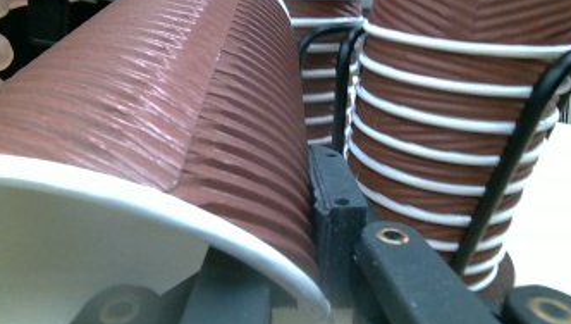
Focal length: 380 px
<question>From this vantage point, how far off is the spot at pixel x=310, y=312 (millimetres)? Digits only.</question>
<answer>73</answer>
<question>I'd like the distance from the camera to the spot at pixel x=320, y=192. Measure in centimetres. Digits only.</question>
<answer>8.4</answer>
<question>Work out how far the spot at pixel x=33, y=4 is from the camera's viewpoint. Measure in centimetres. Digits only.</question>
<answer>16.6</answer>
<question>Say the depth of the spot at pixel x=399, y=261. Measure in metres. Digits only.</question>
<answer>0.066</answer>
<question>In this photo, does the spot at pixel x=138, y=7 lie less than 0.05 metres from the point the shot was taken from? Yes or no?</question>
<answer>no</answer>
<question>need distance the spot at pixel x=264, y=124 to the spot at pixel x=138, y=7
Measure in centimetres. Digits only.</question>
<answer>4.6</answer>
